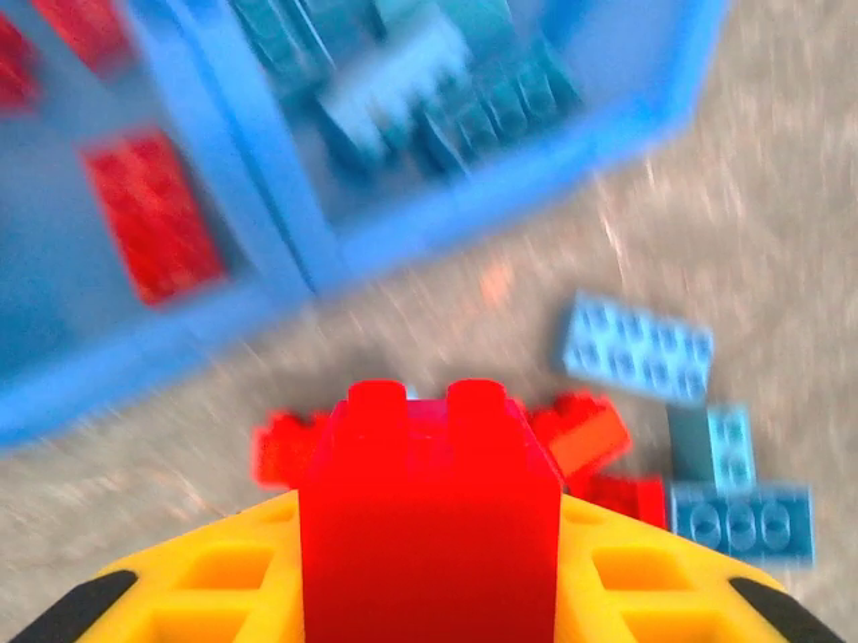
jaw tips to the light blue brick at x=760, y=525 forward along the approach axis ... 0.09 metres.
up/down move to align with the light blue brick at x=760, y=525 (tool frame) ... 0.10 metres down.
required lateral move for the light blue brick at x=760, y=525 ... Right.
